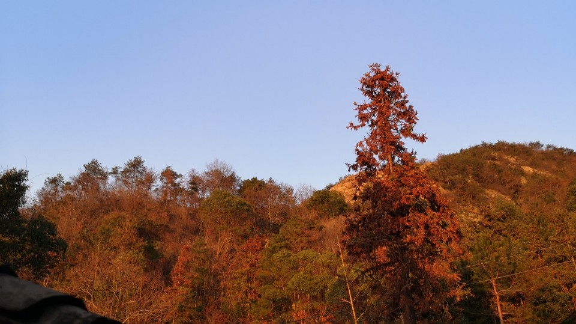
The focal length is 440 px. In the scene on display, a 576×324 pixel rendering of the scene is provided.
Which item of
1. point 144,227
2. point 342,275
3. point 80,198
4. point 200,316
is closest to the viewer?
point 342,275

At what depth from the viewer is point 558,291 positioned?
1001 inches

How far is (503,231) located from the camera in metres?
30.9

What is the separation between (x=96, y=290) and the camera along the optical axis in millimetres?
20781

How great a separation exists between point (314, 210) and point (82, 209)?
27457 mm

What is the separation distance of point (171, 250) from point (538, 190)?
48821mm

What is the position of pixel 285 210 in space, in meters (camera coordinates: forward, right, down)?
(57.19, -0.27, 6.28)

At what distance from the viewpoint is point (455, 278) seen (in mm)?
15422

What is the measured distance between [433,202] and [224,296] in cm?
2568

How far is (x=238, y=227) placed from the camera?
46.2 metres

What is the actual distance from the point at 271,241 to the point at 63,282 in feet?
54.3

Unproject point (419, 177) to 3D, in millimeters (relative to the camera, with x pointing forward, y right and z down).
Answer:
(16359, 4931, 562)

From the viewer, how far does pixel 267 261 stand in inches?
1350

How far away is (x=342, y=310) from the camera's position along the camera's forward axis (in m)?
25.2

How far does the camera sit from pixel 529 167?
75.6 metres

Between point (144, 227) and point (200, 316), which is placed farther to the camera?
point (144, 227)

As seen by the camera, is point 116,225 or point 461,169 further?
point 461,169

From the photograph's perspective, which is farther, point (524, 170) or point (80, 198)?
point (524, 170)

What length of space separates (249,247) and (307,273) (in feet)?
33.1

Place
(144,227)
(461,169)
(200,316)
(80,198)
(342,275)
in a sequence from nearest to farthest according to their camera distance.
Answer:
(342,275) < (200,316) < (144,227) < (80,198) < (461,169)

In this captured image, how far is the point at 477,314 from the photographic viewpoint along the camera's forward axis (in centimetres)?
2467

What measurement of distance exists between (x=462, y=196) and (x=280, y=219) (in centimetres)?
2614

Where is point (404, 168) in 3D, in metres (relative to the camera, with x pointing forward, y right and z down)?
(16.61, 4.44, 0.23)
